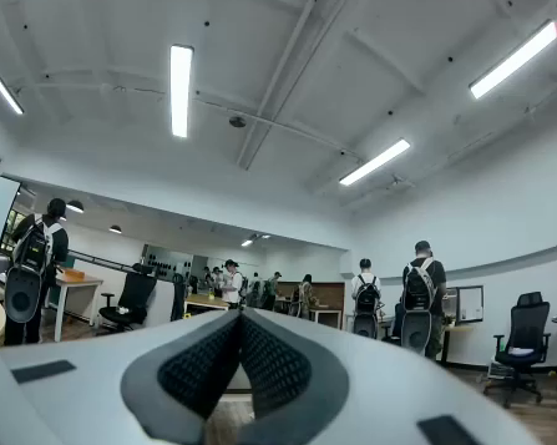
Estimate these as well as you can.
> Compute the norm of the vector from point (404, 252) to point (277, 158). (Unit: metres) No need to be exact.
2.94 metres
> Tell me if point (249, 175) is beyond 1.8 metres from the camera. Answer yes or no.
yes
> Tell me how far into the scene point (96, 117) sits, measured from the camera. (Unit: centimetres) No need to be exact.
235 centimetres
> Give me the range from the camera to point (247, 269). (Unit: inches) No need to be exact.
238 inches
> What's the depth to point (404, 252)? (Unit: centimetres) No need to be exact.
323 centimetres
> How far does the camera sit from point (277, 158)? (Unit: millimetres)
3514 millimetres
